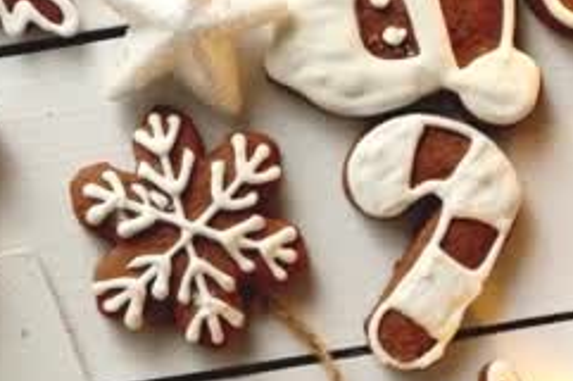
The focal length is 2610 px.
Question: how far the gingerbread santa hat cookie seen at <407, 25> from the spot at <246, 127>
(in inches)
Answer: roughly 2.0 inches

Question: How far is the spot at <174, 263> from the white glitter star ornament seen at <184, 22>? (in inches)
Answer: roughly 2.5 inches

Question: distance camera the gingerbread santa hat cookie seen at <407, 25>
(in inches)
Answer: roughly 27.3 inches

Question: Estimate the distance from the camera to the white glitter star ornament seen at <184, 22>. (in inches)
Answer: roughly 26.6 inches

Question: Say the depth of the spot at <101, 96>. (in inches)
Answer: roughly 27.7 inches

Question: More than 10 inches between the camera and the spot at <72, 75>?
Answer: yes

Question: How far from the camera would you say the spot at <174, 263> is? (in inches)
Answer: roughly 27.2 inches

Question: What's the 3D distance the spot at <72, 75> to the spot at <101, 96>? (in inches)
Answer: roughly 0.4 inches

